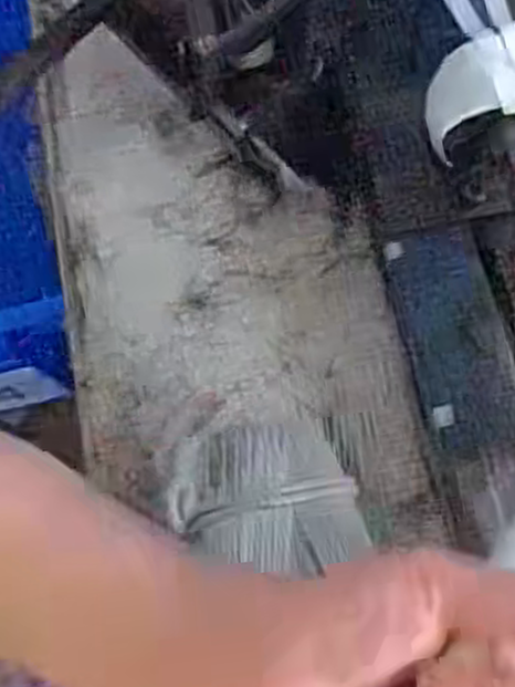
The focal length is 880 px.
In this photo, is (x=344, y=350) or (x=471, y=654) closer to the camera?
(x=471, y=654)

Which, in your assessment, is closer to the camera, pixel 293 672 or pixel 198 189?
pixel 293 672

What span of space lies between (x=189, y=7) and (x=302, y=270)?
6.36 inches

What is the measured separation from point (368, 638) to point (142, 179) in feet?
1.123

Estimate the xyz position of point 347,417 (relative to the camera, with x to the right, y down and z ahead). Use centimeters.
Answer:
(5.0, 4.0, 49.1)

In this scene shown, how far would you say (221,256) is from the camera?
524 mm

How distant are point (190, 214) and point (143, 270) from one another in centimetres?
4.5

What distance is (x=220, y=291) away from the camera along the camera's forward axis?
1.702 ft

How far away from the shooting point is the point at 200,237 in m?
0.529

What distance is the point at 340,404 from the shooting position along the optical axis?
1.622ft

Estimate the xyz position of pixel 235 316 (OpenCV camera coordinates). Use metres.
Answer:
(-0.012, -0.017, 0.515)

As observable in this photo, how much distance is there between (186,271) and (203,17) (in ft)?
0.476

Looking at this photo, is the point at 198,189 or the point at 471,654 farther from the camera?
the point at 198,189

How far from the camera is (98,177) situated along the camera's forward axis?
0.548 metres

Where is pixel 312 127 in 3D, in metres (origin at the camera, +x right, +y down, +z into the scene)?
(0.032, -0.129, 0.514)

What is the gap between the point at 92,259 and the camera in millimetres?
528

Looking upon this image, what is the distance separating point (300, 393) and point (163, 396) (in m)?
0.076

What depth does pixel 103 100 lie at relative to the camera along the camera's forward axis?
0.540 metres

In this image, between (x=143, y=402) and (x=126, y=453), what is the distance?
0.029 meters

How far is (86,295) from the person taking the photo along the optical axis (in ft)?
1.713

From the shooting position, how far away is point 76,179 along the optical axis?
54.3cm
